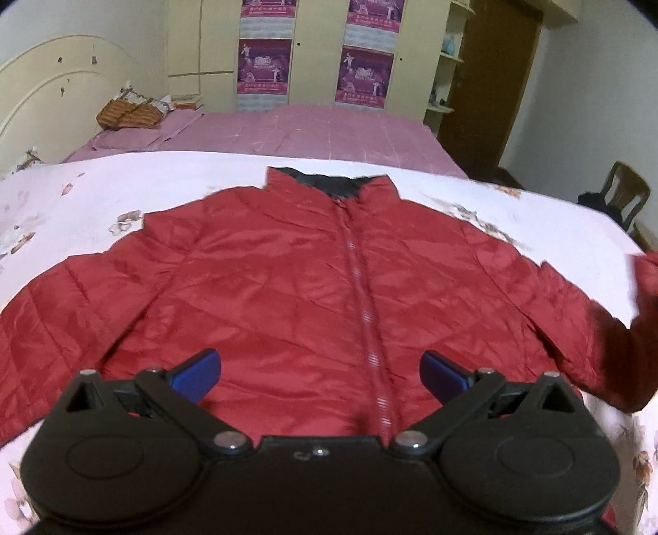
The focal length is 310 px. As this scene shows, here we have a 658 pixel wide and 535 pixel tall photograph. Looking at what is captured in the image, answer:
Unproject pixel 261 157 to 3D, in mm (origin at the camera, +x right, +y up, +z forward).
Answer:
(-100, 196, 483)

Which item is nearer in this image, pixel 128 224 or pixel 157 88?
pixel 128 224

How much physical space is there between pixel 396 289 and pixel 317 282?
0.072 m

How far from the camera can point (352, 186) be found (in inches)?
15.88

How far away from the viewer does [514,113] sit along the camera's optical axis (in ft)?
7.381

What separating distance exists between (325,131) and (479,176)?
2054 millimetres

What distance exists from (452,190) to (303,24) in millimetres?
1940

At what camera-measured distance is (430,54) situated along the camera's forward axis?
1707 mm

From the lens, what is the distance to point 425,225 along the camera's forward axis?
13.98 inches

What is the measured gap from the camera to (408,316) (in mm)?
252

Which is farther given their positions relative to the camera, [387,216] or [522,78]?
[522,78]

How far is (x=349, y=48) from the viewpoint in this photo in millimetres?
1720

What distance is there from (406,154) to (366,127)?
1.136 ft

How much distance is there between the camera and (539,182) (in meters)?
2.201

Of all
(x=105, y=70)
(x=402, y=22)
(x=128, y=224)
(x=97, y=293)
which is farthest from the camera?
(x=402, y=22)

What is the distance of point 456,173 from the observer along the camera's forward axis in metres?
1.212

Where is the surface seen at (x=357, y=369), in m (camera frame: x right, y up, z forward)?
(0.026, -0.068, 0.212)

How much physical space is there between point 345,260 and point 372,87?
2.161 metres

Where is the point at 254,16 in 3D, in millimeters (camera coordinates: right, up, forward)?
(-454, 1766, 1507)

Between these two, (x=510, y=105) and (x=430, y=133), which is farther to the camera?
(x=510, y=105)

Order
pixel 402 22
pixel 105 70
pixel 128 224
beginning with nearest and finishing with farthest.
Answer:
pixel 128 224 → pixel 105 70 → pixel 402 22

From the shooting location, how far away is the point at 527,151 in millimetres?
2286

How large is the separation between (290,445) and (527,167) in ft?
10.495
